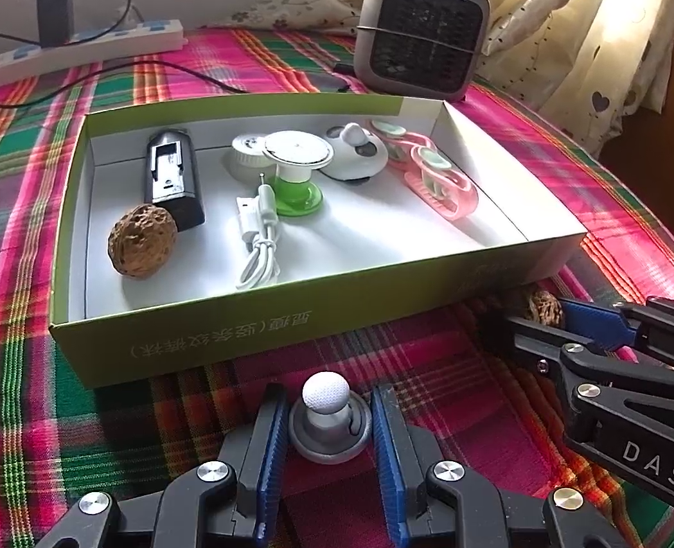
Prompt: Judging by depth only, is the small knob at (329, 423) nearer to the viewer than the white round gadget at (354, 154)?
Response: Yep

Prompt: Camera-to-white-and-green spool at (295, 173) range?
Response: Approx. 17.6 cm

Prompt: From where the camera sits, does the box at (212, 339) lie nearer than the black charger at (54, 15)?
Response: Yep

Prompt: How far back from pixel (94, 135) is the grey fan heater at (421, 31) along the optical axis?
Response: Approx. 12.7 cm

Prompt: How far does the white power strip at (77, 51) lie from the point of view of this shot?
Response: Approx. 30.9 cm

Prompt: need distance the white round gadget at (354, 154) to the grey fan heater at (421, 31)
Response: Approx. 19.1 cm

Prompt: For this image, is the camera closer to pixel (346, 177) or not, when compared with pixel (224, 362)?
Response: Nope

